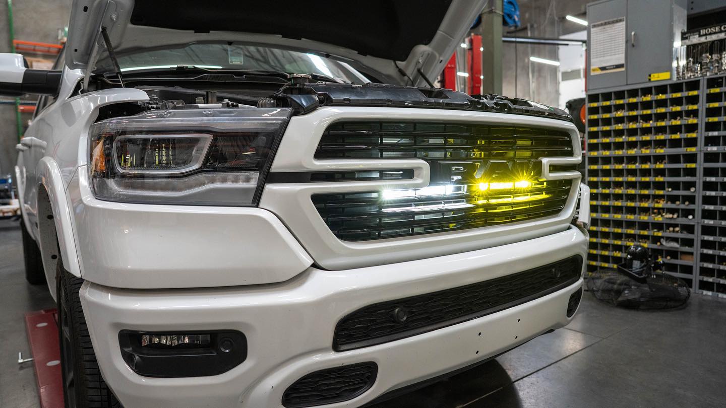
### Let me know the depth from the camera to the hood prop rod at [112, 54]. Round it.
2.2 metres.

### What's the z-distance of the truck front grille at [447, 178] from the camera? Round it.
1.8 metres.

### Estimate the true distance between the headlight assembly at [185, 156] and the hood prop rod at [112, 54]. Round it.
0.9 metres.

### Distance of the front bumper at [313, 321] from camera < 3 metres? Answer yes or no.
Yes.

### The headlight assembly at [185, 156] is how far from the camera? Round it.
1.6 metres.

